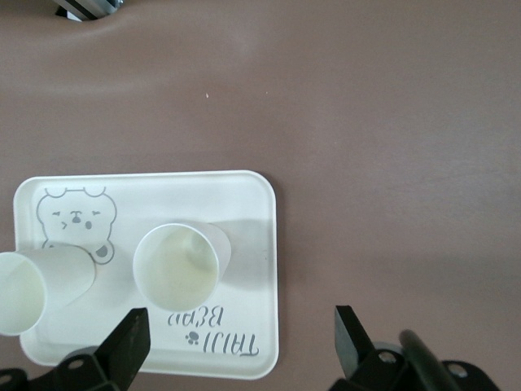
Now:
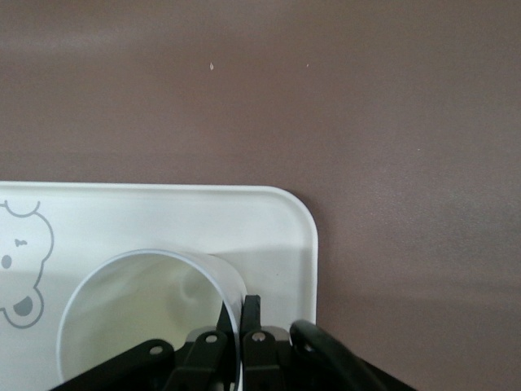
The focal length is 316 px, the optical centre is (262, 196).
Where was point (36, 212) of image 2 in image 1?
[103, 193]
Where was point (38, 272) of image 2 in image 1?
[109, 230]
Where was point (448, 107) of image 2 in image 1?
[353, 115]
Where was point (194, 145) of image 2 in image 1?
[199, 146]
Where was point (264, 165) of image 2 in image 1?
[243, 157]
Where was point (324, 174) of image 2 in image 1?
[279, 161]
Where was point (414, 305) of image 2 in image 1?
[335, 237]
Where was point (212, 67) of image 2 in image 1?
[207, 96]
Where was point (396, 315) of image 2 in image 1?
[325, 243]
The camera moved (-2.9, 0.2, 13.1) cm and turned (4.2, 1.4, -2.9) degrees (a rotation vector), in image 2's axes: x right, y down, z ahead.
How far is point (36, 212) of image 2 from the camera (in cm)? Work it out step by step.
In image 1: (103, 193)
Lens distortion: small
Without the rotation = (103, 193) rotated by (-4.2, -1.4, 2.9) degrees = (93, 208)
Parallax in x = 93 − 36 = 57 px
Pixels from centre = 93 − 262 = -169 px
Depth = (focal length × move right − pixels from centre × move ahead) ÷ parallax = (316 × (-2.9) − (-169) × 13.1) ÷ 57 = (-916.4 − (-2213.9)) ÷ 57 = 1297.5 ÷ 57 = 22.8 cm
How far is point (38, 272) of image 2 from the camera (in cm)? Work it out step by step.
In image 1: (109, 230)
Lens distortion: small
Without the rotation = (109, 230) rotated by (-4.2, -1.4, 2.9) degrees = (96, 246)
Parallax in x = 96 − 38 = 58 px
Pixels from centre = 96 − 262 = -166 px
Depth = (focal length × move right − pixels from centre × move ahead) ÷ parallax = (316 × (-2.9) − (-166) × 13.1) ÷ 58 = (-916.4 − (-2174.6)) ÷ 58 = 1258.2 ÷ 58 = 21.7 cm
